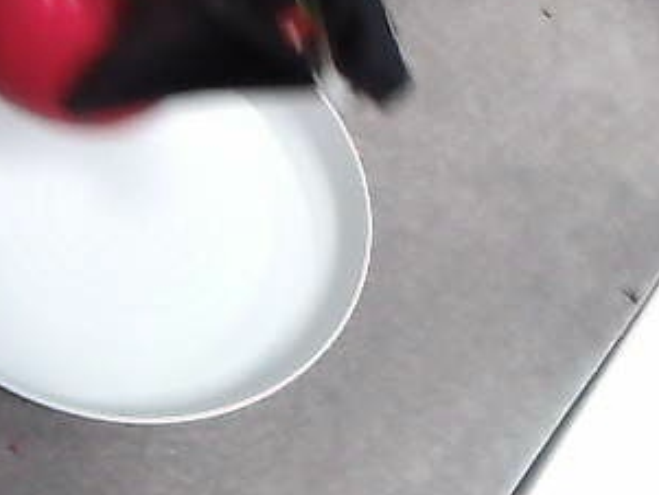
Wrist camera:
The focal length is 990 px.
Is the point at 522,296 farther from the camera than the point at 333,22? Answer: yes
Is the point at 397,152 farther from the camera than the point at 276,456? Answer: yes
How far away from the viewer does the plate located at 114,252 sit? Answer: Approximately 14.6 in.
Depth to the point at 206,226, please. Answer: It's 15.4 in away.
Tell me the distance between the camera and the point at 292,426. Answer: I'd estimate 14.6 in.
